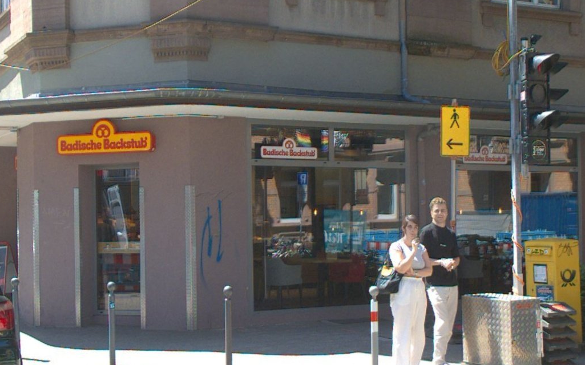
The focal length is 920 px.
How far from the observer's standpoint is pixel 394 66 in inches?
610

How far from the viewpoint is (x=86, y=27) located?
14.2m

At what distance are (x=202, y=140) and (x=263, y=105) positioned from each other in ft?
3.89

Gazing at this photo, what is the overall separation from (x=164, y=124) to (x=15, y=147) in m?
5.14

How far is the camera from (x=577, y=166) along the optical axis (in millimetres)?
17351

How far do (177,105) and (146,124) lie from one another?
1339 millimetres

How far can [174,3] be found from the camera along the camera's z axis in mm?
13689

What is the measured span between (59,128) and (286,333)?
4.69 m

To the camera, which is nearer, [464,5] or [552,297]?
[552,297]

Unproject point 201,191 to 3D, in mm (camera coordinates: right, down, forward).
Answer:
(-1335, 126, 13522)

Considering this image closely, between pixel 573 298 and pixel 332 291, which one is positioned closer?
pixel 573 298

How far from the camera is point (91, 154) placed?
543 inches

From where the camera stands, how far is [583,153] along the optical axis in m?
17.5

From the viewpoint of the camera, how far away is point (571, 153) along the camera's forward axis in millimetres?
17300

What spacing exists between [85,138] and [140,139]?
99cm

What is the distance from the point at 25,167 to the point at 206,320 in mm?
4045

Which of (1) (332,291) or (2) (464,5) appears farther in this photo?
(1) (332,291)

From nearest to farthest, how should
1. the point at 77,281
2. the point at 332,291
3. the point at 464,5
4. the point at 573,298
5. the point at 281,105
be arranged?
the point at 573,298
the point at 281,105
the point at 77,281
the point at 464,5
the point at 332,291

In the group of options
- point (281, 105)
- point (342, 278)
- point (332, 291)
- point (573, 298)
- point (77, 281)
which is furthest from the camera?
point (332, 291)

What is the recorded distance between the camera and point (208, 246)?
13569 millimetres

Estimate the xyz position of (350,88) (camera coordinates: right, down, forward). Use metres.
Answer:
(0.93, -1.44, 15.06)

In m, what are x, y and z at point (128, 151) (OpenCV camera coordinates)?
(-2.45, -0.43, 13.61)

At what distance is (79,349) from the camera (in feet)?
39.1
